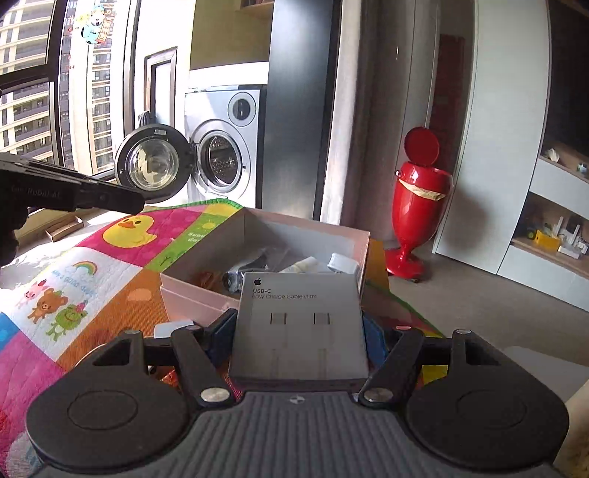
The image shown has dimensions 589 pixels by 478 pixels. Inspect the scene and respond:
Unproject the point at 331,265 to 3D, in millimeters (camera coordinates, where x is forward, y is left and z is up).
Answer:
(361, -49, -35)

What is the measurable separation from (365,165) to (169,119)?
4.495 ft

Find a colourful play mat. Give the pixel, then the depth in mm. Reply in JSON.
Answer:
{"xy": [71, 291], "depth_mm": 298}

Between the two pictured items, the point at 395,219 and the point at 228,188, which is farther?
the point at 228,188

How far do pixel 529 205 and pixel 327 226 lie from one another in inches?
65.28

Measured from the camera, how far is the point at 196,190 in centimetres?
169.1

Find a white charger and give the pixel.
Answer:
[173, 328]

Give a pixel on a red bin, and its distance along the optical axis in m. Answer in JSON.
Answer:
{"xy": [420, 206], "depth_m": 1.074}

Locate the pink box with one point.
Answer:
[205, 284]

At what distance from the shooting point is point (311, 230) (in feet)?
1.311

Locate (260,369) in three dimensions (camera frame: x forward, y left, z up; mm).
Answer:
(101, 14, -52)

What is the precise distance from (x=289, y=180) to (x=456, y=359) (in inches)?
52.25

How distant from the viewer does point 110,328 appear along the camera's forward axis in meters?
0.264

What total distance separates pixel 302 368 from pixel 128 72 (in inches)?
98.70

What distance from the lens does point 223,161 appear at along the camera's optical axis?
63.40 inches

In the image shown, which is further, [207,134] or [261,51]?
[261,51]

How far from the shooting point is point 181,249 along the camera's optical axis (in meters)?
0.426

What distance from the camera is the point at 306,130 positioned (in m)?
1.195

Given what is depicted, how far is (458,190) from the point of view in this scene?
1.334 metres

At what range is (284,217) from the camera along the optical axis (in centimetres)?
40.6

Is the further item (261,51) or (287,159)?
(261,51)

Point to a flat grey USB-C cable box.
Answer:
[299,306]
